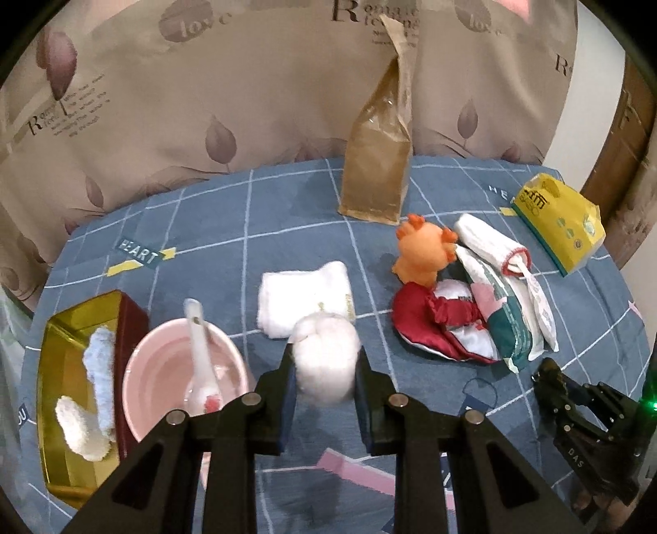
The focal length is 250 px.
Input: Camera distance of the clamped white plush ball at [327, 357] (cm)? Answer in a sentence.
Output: The range from the camera to the clamped white plush ball at [327, 357] is 10 cm.
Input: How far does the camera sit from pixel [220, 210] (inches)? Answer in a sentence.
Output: The camera is separated from pixel [220, 210] by 13 in.
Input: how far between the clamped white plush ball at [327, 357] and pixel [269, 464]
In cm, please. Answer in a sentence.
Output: The distance separating the clamped white plush ball at [327, 357] and pixel [269, 464] is roughly 13 cm.
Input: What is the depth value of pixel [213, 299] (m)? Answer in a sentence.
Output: The camera is separated from pixel [213, 299] by 0.25 m.
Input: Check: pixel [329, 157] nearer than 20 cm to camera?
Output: Nope.
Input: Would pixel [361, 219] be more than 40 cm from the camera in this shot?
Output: Nope.
